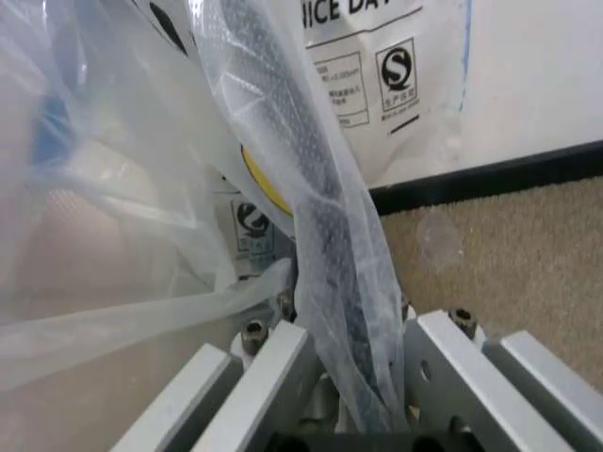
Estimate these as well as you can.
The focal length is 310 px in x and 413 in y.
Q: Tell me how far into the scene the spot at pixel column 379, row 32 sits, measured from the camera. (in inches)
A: About 13.4in
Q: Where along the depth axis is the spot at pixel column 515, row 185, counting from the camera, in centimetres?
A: About 48.8cm
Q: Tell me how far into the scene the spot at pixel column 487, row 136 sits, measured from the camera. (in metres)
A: About 0.452m
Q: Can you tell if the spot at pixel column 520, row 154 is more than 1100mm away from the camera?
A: Nope
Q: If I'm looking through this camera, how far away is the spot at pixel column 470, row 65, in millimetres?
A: About 395mm
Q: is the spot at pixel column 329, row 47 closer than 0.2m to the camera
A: Nope
